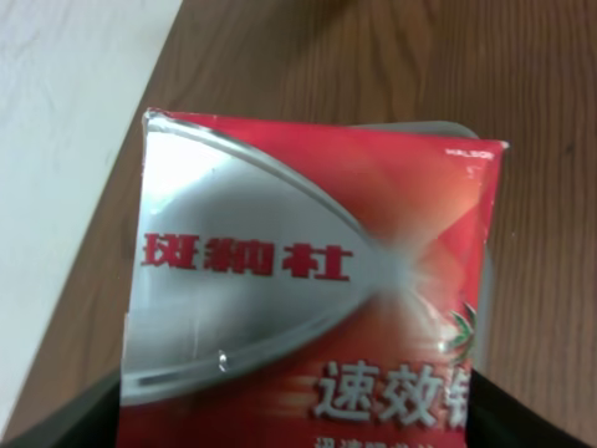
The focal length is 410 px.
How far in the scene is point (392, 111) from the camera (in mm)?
293

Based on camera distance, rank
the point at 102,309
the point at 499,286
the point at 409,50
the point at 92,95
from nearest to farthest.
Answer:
1. the point at 499,286
2. the point at 409,50
3. the point at 102,309
4. the point at 92,95

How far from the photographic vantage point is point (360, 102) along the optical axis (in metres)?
0.312

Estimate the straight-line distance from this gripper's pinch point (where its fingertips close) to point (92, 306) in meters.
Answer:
0.351

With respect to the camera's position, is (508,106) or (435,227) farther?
(508,106)

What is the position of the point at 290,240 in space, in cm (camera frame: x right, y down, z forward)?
(-0.2, 0.3, 7.2)

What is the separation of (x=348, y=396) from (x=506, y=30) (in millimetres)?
287

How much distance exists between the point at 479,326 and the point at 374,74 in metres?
0.202

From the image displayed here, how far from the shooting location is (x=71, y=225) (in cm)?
41.9

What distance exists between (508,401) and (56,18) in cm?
50.1

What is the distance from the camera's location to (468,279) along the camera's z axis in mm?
72

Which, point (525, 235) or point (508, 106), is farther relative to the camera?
point (508, 106)

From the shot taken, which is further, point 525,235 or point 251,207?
point 525,235

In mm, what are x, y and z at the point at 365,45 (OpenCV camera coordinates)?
(54, -147, 334)

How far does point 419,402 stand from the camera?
0.068 meters

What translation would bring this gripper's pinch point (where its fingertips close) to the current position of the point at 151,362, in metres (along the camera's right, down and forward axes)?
(-0.021, -0.010, -0.026)

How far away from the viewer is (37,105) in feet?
1.274

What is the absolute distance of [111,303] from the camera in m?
0.371

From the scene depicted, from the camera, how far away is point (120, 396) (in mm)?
70

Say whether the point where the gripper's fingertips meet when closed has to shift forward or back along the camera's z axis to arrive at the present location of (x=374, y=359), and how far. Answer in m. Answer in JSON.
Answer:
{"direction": "back", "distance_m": 0.025}

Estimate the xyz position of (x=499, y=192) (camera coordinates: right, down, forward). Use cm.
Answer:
(11.3, -1.8, 23.3)

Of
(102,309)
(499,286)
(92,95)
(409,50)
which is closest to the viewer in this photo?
(499,286)

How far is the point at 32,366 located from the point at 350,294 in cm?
44.3

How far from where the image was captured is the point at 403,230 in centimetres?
7.2

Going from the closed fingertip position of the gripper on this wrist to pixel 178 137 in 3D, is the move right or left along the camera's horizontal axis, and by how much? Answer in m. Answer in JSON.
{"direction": "left", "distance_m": 0.017}

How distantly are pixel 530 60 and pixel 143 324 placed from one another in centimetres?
27.8

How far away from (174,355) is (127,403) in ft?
0.038
